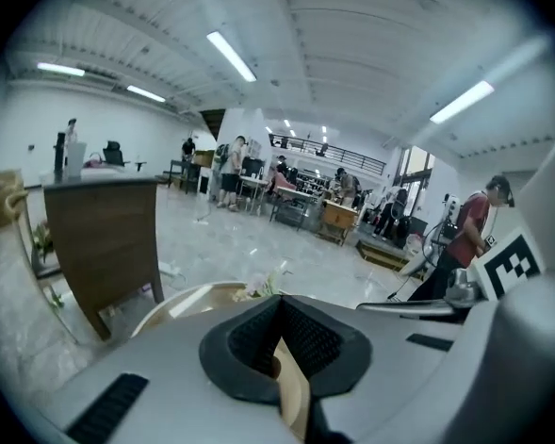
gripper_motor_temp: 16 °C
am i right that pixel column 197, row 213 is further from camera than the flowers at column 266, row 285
Yes
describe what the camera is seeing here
A fisheye view from a gripper with black jaws in a big white room with a shiny floor, with a wooden desk on the left, several people around tables in the back, and a person in a red shirt on the right.
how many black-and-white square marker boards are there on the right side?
just one
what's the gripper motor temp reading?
The gripper motor temperature reads 16 °C.
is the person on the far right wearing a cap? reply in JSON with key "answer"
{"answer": "yes"}
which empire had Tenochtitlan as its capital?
the Aztec Empire
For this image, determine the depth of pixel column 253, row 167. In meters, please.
~3.33 m
